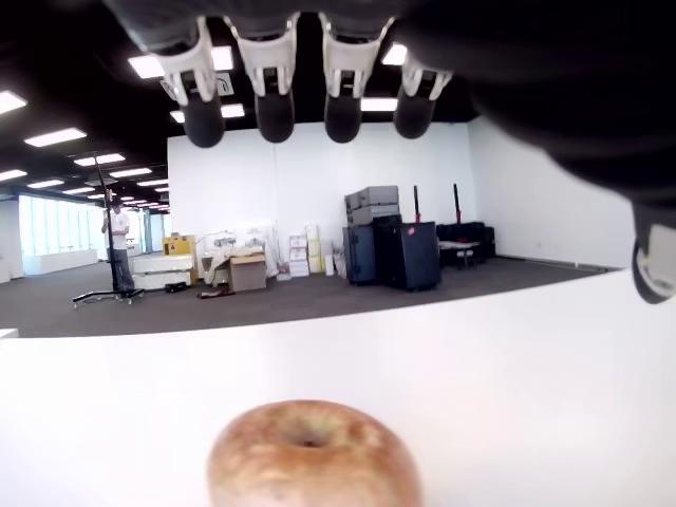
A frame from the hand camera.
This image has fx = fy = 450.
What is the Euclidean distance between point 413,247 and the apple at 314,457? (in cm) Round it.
Straight line: 462 centimetres.

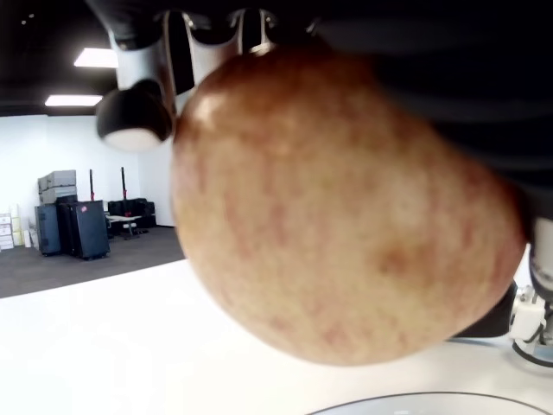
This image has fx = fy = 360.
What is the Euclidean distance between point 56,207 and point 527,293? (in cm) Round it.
Straight line: 532 centimetres.

